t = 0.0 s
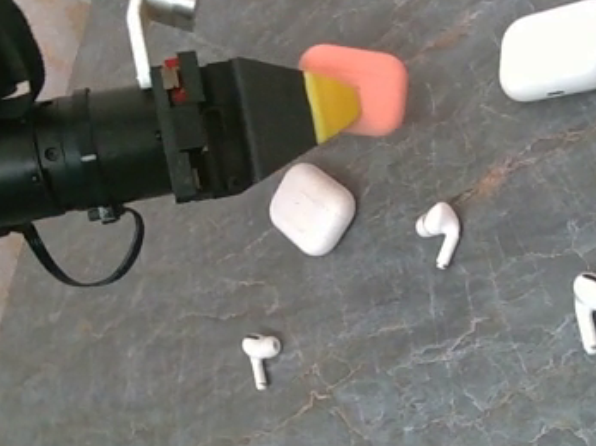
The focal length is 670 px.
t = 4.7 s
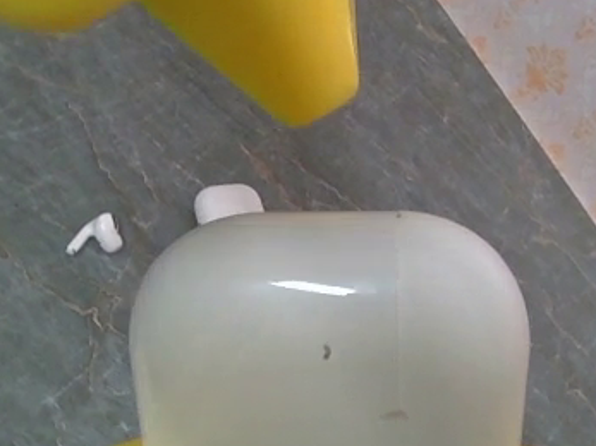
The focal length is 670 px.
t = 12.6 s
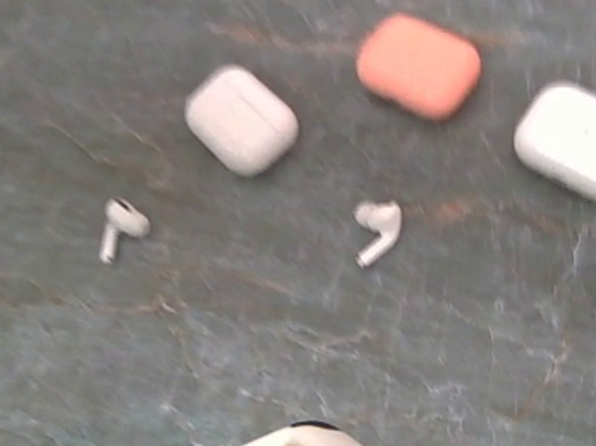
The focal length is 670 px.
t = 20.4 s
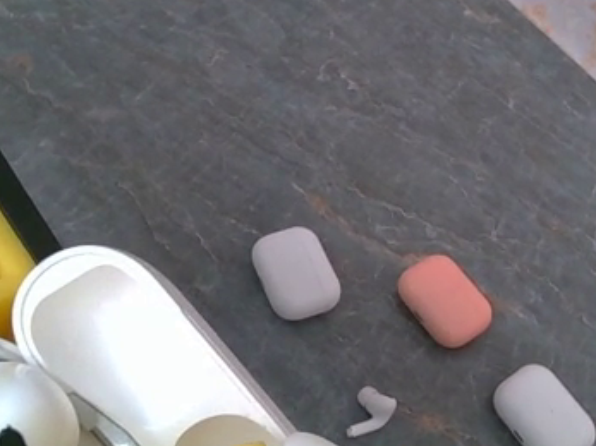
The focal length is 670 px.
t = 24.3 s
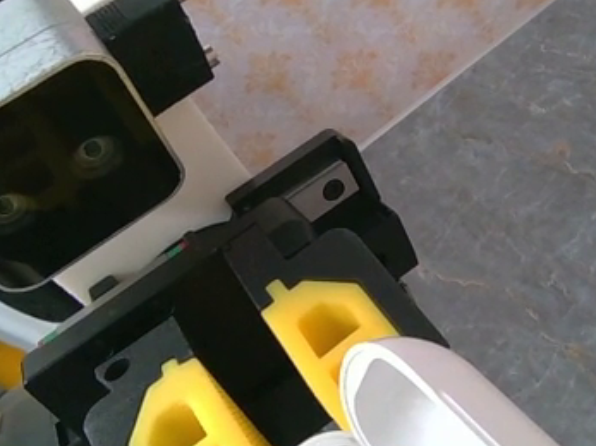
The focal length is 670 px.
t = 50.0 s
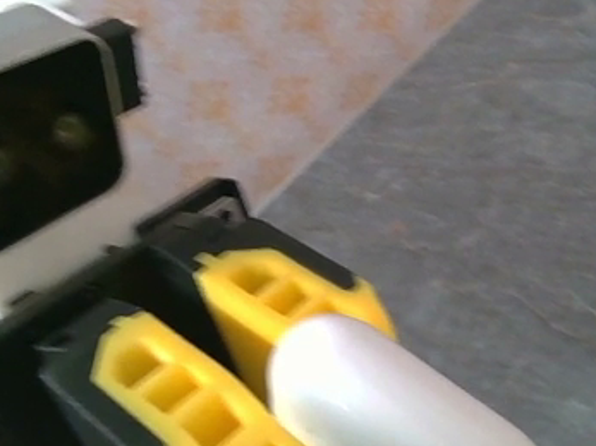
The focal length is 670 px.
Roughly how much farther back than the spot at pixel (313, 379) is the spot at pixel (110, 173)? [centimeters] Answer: Roughly 4.4 cm.
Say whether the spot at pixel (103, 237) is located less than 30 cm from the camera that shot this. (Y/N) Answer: Y.
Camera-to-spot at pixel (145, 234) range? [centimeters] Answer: Roughly 19.3 cm.
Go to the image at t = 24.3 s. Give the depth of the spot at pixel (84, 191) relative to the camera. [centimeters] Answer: Roughly 12.6 cm.
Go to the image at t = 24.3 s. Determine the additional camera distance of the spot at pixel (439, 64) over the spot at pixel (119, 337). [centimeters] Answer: Roughly 59.7 cm.
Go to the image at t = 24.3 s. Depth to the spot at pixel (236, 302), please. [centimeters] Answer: Roughly 16.1 cm.
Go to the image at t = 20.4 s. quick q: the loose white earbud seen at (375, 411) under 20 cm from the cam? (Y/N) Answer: N.
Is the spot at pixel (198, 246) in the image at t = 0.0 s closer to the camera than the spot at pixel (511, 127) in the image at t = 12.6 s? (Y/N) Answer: N.
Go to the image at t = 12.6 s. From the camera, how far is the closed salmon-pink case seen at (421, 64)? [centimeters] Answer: Roughly 33.3 cm.
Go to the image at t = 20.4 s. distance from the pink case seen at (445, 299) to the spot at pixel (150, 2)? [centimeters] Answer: Roughly 34.5 cm.
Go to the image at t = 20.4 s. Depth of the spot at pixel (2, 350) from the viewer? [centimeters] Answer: Roughly 9.8 cm.
